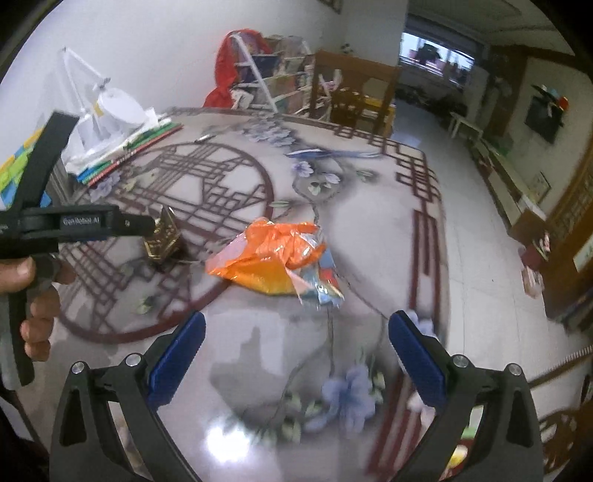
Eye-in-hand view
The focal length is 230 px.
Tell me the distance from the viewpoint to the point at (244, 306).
21.2 cm

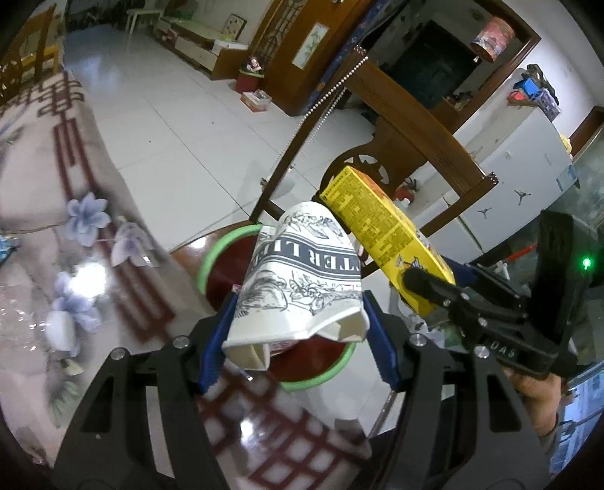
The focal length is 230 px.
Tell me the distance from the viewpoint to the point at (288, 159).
54.2 cm

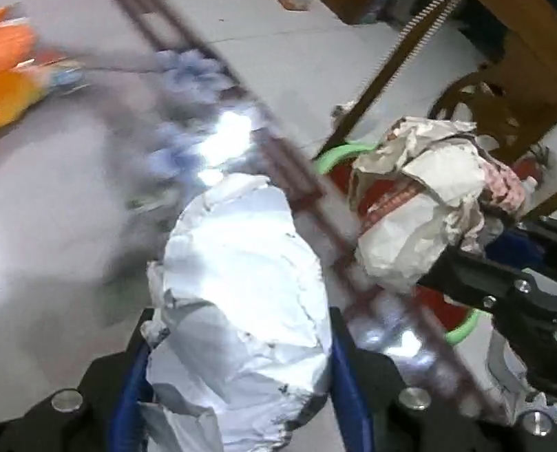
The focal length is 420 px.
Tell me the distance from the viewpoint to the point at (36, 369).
17.1 cm

